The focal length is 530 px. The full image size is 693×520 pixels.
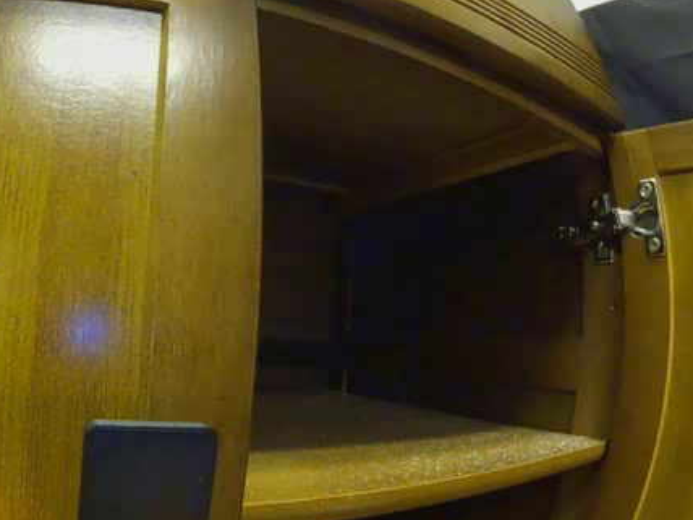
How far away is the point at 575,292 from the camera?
1.125 feet

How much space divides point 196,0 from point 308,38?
7.1 cm

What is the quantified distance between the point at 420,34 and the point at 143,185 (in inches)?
6.86

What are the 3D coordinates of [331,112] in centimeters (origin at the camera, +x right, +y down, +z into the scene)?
(-0.4, -10.7, 32.8)

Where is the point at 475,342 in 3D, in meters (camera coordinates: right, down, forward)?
(0.110, 0.071, 0.418)

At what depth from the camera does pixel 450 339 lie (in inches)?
17.43

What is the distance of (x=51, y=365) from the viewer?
0.122 meters

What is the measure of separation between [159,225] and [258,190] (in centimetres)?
3.6

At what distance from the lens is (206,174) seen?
156 millimetres

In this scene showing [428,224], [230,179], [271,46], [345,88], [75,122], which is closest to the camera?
[75,122]

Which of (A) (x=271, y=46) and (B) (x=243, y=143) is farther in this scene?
(A) (x=271, y=46)

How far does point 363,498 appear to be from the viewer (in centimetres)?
19.6

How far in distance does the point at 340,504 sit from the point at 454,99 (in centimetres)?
24.1

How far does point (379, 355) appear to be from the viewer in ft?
1.704

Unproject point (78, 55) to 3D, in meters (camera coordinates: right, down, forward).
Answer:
(-0.077, -0.077, 0.138)

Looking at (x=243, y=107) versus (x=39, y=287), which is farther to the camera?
(x=243, y=107)

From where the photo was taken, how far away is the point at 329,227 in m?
0.574

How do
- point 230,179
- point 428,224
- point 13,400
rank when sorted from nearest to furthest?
1. point 13,400
2. point 230,179
3. point 428,224

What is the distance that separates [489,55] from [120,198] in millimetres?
220

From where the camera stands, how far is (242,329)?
155 millimetres

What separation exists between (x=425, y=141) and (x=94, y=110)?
0.272m

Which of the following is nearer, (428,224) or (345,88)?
(345,88)

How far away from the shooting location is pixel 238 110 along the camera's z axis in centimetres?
16.6
